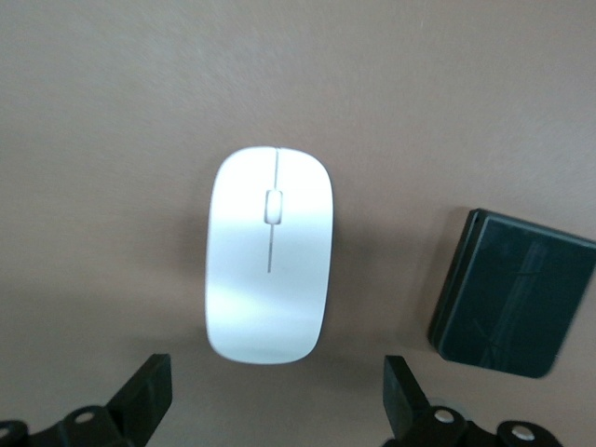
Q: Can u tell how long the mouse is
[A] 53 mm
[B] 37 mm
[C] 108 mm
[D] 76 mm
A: C
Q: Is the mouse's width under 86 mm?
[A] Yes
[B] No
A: A
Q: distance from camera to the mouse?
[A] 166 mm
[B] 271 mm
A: A
